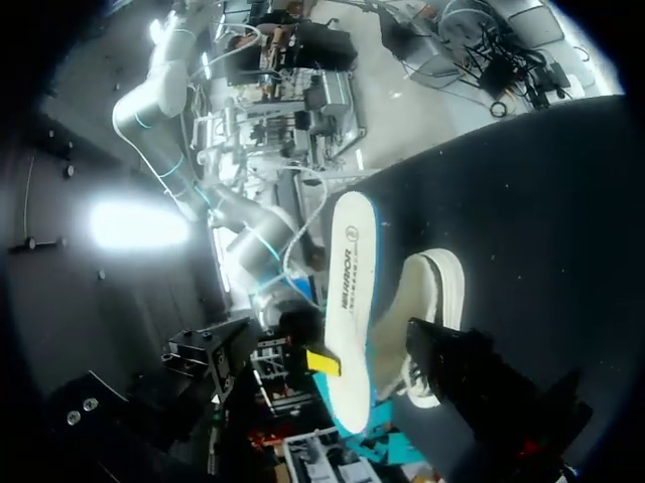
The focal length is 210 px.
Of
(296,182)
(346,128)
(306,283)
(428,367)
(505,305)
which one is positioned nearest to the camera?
(428,367)

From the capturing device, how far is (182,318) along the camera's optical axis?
364.4cm

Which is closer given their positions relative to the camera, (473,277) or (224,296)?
(473,277)

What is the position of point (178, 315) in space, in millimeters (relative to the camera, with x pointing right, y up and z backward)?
(-3162, -1429, -3513)

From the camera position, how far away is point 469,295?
0.215 m

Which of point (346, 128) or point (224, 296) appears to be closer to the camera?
point (346, 128)

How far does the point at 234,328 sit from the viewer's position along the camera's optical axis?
0.083 metres

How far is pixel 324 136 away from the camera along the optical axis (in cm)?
219.3

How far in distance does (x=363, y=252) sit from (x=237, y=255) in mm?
303

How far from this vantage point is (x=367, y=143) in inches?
64.18

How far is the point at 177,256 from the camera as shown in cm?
396.0

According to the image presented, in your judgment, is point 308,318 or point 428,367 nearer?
point 428,367

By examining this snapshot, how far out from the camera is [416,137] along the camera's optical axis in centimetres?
108.8

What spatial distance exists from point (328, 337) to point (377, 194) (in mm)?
281

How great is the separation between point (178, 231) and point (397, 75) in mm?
4695

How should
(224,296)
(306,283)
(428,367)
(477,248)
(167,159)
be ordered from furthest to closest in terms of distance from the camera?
(224,296), (306,283), (167,159), (477,248), (428,367)

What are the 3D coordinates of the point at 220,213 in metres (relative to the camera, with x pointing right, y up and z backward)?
(-0.290, 0.091, -0.512)

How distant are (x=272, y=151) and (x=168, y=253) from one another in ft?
9.825

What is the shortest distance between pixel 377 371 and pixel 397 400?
28.4 cm

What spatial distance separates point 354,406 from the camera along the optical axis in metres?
0.161

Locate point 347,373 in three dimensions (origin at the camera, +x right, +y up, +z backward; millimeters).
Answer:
(17, -116, -171)

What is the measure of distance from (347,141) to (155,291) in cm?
386.9

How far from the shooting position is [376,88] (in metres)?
1.295
